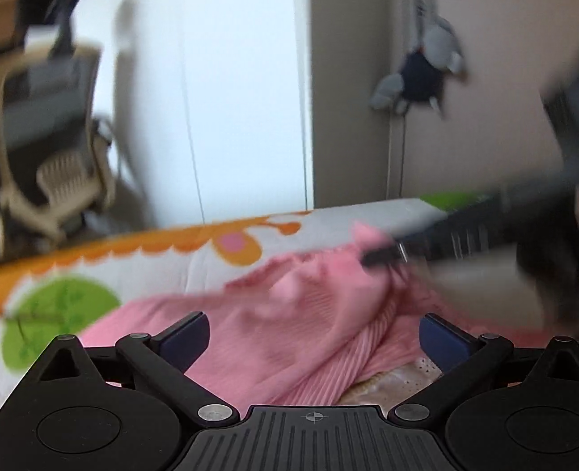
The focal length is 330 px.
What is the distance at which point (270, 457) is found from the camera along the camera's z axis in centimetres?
4.9

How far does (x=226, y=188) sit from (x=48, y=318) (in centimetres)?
69.0

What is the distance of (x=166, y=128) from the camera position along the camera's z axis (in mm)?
951

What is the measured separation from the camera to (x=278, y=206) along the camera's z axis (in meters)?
0.843

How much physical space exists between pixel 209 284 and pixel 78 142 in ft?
3.159

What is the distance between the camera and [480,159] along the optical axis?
96.8 cm

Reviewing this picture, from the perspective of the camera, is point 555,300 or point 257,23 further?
point 257,23

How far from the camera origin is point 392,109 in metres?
1.067

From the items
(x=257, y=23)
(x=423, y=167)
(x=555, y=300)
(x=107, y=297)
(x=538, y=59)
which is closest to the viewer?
(x=555, y=300)

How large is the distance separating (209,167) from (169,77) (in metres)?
0.301

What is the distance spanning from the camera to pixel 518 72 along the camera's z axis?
777 millimetres

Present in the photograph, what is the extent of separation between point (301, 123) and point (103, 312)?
564 millimetres

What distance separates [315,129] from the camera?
2.331 feet

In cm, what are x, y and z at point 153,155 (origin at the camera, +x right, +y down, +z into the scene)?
(-46.4, -26.9, 104.5)

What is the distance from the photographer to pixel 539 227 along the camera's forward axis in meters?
0.128

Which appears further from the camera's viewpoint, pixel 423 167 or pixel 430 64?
pixel 423 167

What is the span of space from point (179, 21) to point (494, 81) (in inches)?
37.99

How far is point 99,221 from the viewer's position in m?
1.492

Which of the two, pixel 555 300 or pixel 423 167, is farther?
pixel 423 167

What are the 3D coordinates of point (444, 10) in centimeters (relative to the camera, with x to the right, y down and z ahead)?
(48.5, -72.6, 80.9)

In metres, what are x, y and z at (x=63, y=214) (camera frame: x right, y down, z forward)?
(-0.675, -0.060, 0.825)

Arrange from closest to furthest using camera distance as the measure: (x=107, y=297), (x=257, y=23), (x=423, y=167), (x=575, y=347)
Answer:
1. (x=575, y=347)
2. (x=107, y=297)
3. (x=257, y=23)
4. (x=423, y=167)

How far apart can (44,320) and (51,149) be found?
80.5cm
